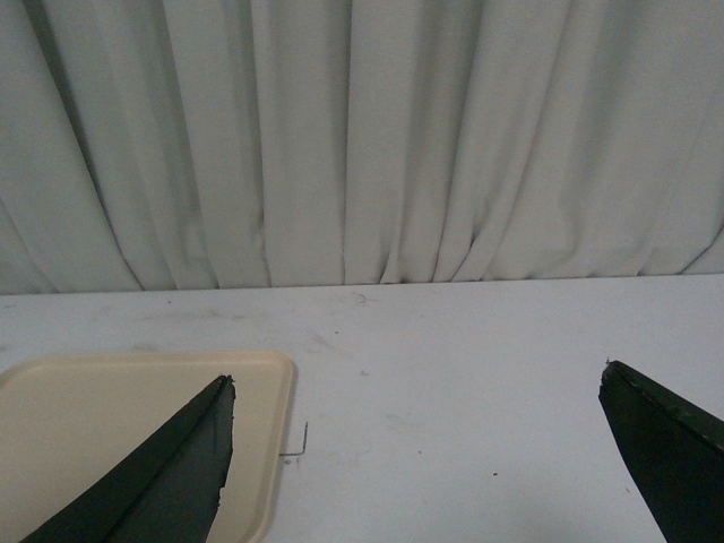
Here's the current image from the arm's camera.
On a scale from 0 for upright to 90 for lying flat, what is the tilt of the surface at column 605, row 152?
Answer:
around 5 degrees
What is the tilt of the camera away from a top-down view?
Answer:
around 60 degrees
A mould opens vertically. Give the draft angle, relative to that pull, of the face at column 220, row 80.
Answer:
around 3 degrees
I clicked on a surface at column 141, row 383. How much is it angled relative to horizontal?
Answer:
around 1 degree
